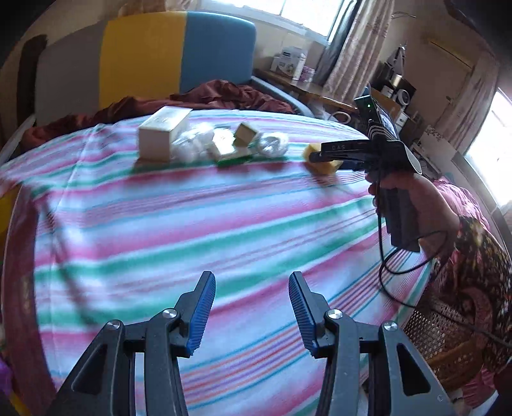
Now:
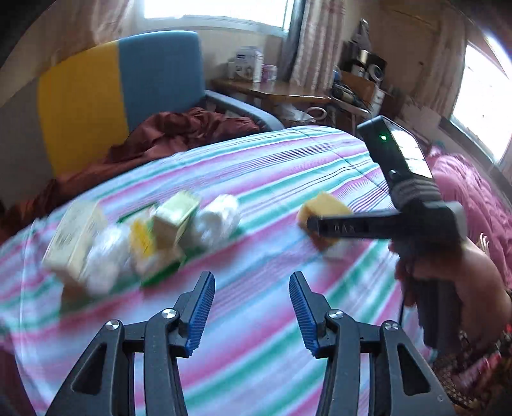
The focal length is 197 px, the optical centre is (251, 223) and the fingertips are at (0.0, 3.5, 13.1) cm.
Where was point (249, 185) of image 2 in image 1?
[291, 139]
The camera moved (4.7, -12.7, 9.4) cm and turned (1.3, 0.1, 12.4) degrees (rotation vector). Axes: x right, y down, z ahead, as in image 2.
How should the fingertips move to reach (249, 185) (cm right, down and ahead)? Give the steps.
In image 1: (291, 139)
Lens distortion: too large to triangulate
Estimated depth ≈ 30.1 cm
Right of the camera = (x - centre x) · depth / focal length = (249 - 251) · 30.1 / 197 = -0.3 cm
Down from the camera = (y - centre y) · depth / focal length = (185 - 223) · 30.1 / 197 = -5.8 cm
From the fingertips = (right, down, depth) - fingertips = (-0.3, -5.8, 30.1) - (0.0, 3.5, 13.1) = (-0.3, -9.3, 17.0) cm
Between the fingers? no
